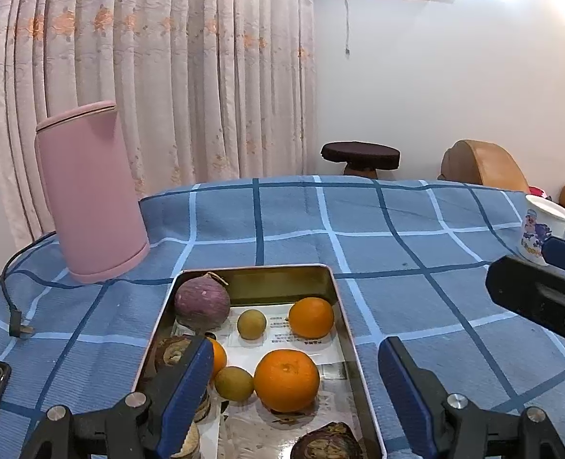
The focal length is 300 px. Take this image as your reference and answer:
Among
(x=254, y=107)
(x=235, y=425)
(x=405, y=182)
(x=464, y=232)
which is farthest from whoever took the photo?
(x=254, y=107)

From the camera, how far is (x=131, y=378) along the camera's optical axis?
20.2cm

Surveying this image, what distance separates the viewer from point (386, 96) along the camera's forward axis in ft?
7.58

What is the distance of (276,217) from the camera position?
0.46 metres

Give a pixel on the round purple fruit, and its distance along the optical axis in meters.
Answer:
(201, 302), 0.237 meters

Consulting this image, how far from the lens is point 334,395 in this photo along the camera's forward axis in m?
0.19

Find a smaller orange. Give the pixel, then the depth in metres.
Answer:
(311, 317), 0.238 metres

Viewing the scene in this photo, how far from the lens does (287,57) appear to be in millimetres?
1991

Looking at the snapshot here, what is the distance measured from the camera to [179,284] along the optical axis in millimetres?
267

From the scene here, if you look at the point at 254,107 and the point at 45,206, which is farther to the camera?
the point at 254,107

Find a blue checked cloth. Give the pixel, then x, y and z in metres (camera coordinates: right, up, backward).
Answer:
[411, 246], at (0.189, -0.021, -0.403)

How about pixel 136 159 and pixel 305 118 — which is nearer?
pixel 136 159

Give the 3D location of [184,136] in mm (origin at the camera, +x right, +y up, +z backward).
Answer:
(-461, 444, -1290)

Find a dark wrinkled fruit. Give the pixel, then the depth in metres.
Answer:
(326, 452), 0.128 metres

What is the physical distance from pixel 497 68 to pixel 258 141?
6.971ft

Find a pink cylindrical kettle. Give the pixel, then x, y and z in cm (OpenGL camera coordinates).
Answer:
[90,193], at (-23.6, 5.1, -30.7)

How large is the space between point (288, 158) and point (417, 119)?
3.923 ft

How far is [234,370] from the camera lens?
0.631 feet

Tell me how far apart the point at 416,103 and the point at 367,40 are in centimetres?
70.4

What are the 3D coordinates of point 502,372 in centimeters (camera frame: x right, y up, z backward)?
(20.0, -12.3, -18.7)

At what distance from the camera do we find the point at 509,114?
6.046 feet

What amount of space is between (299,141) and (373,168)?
649 mm

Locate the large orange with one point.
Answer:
(287, 381)
